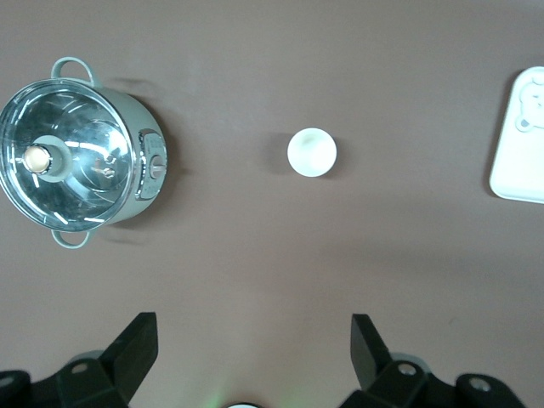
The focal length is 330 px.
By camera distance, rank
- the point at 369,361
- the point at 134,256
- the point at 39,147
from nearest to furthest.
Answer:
the point at 369,361
the point at 39,147
the point at 134,256

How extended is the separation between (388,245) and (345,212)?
0.341 feet

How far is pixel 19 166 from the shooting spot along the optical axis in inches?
21.17

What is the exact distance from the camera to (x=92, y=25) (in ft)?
2.010

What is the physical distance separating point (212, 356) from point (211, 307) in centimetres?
11.3

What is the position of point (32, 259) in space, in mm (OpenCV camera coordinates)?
(-525, 113, 709)

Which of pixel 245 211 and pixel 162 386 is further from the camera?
pixel 162 386

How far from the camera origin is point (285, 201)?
2.069ft

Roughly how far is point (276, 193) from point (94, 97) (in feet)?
1.113

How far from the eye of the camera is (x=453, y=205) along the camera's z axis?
59.8 centimetres

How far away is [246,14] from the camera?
0.582 meters

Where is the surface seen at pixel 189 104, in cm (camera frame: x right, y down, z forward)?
(-16.1, -19.4, 62.0)

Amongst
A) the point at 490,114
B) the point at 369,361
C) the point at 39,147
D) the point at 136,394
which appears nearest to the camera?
the point at 369,361

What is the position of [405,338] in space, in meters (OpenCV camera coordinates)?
(0.258, 0.259, 0.648)

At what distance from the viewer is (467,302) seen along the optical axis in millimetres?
623

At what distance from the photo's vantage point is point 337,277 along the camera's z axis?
0.643m

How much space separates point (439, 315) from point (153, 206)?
603 mm

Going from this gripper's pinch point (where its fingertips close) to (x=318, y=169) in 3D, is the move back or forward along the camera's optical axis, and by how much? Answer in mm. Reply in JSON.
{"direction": "forward", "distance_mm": 372}

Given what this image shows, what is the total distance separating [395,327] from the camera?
2.121 feet

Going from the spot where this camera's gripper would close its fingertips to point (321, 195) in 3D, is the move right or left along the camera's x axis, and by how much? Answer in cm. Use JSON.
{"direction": "right", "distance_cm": 9.9}

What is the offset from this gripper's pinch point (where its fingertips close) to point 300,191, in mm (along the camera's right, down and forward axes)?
(59, -92, 460)

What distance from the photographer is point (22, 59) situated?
637 mm

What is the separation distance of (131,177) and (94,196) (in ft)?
0.422

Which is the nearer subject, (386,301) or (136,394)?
(386,301)

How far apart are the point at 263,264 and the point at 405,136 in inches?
14.10

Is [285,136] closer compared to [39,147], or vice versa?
[39,147]

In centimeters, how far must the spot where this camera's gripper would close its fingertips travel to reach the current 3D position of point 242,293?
52.1
